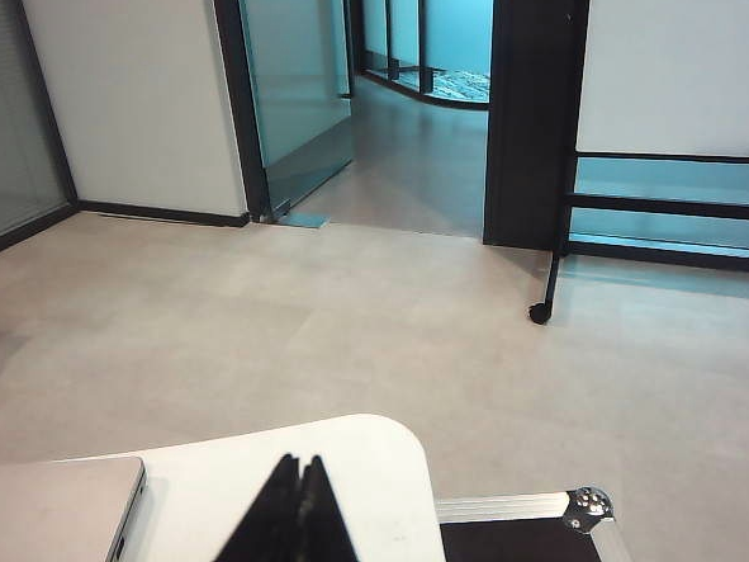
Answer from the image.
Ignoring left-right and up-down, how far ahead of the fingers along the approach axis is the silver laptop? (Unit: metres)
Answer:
0.163 m.
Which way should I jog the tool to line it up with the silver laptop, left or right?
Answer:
Left.
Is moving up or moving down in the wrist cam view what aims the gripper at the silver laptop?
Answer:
Down.
